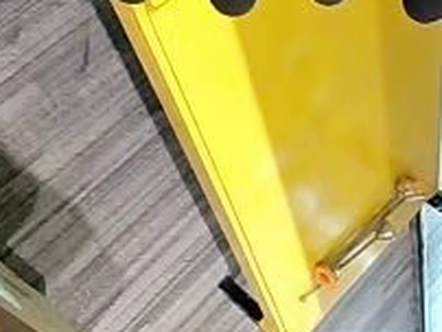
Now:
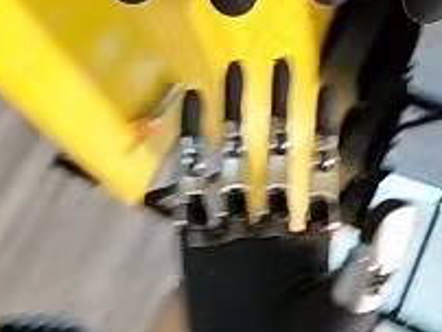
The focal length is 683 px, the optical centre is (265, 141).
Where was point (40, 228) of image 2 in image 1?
out of view
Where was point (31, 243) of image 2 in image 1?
out of view
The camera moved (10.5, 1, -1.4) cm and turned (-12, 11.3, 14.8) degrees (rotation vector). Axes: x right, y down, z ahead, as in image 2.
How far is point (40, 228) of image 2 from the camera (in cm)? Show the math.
Same point in image 1: out of view, so can't triangulate
Depth by eye ≈ 129.4 cm
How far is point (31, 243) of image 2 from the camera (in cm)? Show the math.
Same point in image 1: out of view, so can't triangulate
Depth by eye ≈ 128.9 cm
